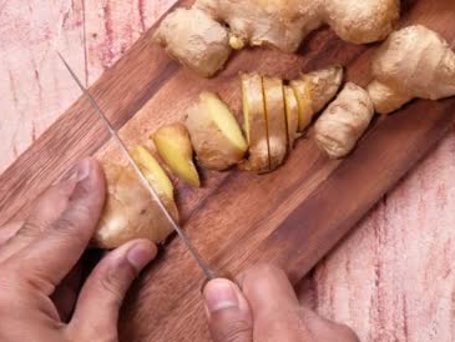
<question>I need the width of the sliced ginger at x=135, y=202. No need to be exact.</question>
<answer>4 cm</answer>
